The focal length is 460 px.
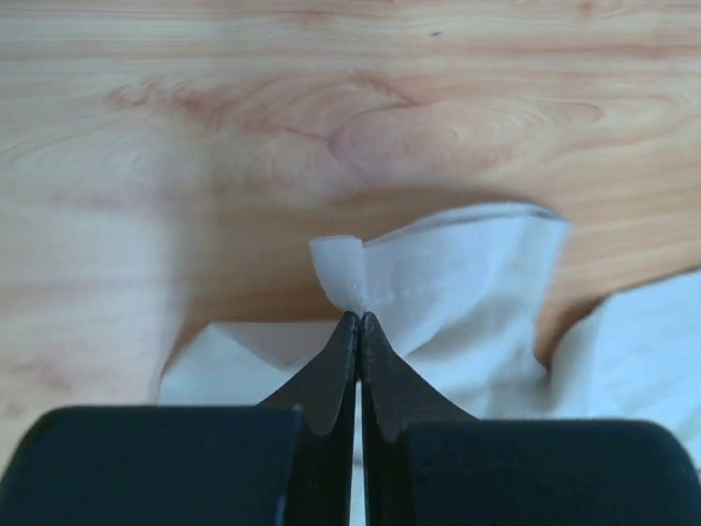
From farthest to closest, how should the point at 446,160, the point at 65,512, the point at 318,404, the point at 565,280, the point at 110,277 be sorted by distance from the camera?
the point at 565,280 → the point at 446,160 → the point at 110,277 → the point at 318,404 → the point at 65,512

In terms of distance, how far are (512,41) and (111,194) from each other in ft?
0.613

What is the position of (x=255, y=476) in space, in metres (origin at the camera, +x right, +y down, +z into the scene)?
(-0.006, 0.014, 0.031)

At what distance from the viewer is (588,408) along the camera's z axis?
29.5 centimetres

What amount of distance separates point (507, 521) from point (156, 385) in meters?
0.209

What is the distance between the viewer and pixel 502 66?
0.212 meters

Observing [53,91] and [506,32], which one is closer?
[53,91]

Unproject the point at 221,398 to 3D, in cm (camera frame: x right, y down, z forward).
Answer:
(-6.0, 6.4, 21.7)

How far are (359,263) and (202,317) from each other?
7.4 cm

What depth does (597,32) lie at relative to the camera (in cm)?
22.1

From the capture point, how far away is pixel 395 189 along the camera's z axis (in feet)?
0.705

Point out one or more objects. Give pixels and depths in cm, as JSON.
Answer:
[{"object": "cloth", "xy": [449, 289], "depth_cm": 23.5}]

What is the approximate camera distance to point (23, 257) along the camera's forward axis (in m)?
0.179

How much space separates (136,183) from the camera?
0.183m

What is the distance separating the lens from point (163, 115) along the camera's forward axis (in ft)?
0.586

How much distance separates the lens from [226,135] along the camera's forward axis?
18.7 centimetres

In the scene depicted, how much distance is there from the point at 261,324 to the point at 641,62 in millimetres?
235

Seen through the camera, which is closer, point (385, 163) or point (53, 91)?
point (53, 91)
